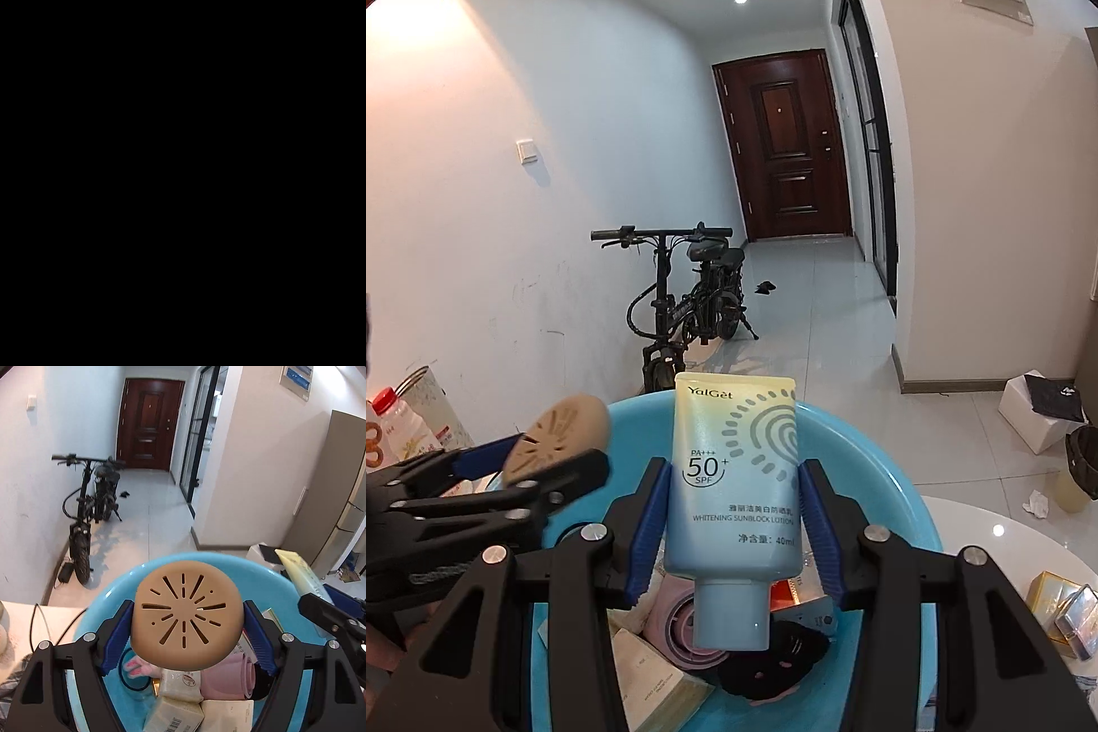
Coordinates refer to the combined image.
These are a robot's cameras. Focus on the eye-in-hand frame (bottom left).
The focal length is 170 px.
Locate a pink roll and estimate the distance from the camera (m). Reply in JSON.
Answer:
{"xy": [228, 678], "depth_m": 0.149}

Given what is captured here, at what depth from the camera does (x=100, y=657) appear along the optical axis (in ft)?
0.20

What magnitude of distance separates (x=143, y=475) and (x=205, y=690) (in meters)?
3.59

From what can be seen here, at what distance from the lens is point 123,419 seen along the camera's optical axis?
262.9 centimetres

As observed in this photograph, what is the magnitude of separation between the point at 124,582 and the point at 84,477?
98.9 cm

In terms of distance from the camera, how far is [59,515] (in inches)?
45.32

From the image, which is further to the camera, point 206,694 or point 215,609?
point 206,694

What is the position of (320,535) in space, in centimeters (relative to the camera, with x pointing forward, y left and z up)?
(118.8, -122.2, 13.5)

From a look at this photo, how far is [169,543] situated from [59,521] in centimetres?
103.6

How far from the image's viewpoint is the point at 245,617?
10.1 centimetres

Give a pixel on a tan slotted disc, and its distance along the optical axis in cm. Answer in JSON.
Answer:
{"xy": [185, 616], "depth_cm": 10.1}

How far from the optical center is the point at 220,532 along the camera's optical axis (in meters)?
1.52

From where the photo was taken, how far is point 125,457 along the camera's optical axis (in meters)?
3.19

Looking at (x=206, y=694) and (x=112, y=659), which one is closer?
(x=112, y=659)

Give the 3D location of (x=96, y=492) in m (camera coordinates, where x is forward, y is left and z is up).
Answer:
(1.289, 0.732, 0.487)

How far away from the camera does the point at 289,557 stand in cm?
12.8

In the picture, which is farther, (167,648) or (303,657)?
(167,648)

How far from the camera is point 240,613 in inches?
3.94

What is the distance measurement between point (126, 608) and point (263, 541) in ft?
5.89
